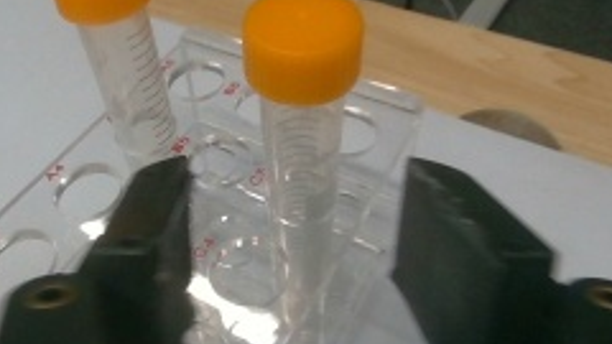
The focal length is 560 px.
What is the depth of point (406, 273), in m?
0.096
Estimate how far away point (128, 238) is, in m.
0.075
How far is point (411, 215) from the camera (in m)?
0.094
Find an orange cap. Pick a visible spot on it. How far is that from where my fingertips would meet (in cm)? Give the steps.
Where the fingertips would meet: at (285, 204), depth: about 11.2 cm
Orange cap: at (304, 21), depth: about 9.3 cm
Forward = object depth - fingertip depth = 9.3 - 11.2 = -1.9 cm
Right of the fingertips: about 0.2 cm
Down from the fingertips: about -3.2 cm
Distance = sqrt(forward^2 + right^2 + down^2) = sqrt((-1.9)^2 + 0.2^2 + (-3.2)^2) = 3.7 cm
